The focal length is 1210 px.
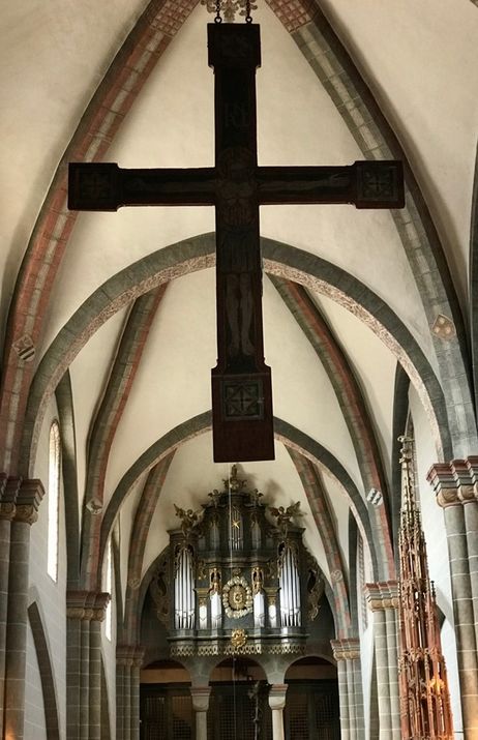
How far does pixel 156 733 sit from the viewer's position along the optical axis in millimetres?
29391

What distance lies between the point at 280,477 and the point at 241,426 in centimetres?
2120

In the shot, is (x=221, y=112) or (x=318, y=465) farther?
(x=318, y=465)

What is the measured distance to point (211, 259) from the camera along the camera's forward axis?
17938 mm

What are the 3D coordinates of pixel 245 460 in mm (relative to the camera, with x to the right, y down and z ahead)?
(41, 552, 7445)

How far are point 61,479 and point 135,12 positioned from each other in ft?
29.7

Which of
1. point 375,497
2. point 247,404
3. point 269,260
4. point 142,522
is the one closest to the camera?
point 247,404

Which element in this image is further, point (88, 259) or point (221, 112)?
point (88, 259)

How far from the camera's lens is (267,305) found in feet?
68.9

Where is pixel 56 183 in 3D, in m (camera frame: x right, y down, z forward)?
(-2.31, -2.36, 15.39)

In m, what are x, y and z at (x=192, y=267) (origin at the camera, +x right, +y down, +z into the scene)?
(-0.68, -1.51, 17.95)

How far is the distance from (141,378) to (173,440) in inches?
84.5

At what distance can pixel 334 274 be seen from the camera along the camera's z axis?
684 inches

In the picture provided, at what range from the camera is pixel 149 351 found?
21.7m

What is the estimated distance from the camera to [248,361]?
25.6 ft

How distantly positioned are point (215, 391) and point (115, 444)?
599 inches

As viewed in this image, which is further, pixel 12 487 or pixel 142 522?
pixel 142 522

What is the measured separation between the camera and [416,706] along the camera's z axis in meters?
14.2

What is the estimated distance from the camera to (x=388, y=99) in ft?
48.6

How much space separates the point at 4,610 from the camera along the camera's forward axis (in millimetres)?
15172

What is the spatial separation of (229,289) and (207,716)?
76.1ft

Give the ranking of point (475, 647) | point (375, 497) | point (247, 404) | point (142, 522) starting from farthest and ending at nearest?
point (142, 522)
point (375, 497)
point (475, 647)
point (247, 404)

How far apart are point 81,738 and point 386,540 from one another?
6.18 metres
